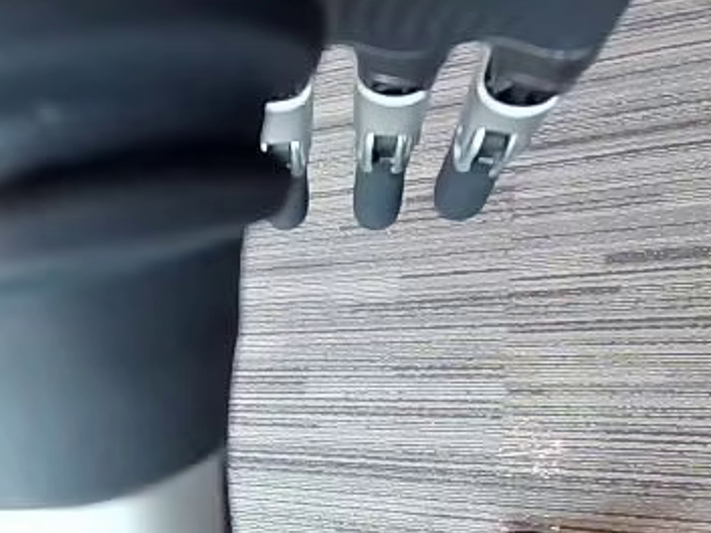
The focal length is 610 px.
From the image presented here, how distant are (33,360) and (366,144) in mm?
127

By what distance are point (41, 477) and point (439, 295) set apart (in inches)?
24.44

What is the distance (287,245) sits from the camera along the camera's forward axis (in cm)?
76.7

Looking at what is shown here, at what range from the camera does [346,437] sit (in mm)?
640

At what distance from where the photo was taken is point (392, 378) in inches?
25.46

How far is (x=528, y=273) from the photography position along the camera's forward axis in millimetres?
642

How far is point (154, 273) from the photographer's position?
56mm

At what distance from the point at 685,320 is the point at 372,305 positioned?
0.296 metres

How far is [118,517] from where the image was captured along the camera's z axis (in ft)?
0.196

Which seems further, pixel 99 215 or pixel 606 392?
pixel 606 392

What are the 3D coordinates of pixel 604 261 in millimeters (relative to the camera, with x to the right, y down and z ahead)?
(237, -2, 623)

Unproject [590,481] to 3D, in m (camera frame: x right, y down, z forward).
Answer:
(0.209, 0.193, 0.549)

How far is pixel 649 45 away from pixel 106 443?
76.0 centimetres

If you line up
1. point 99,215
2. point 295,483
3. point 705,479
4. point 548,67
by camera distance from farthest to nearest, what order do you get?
point 295,483 > point 705,479 > point 548,67 > point 99,215

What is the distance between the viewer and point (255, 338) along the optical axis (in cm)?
72.8

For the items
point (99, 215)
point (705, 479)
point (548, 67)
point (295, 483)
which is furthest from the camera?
point (295, 483)

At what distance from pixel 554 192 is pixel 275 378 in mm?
358

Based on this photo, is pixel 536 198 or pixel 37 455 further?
pixel 536 198

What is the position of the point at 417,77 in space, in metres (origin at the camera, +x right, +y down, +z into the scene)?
(0.012, -0.040, 0.140)

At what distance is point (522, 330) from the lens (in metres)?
0.621

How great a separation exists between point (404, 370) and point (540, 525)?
19.7cm

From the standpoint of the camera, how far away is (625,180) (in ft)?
2.128

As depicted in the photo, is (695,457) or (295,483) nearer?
(695,457)
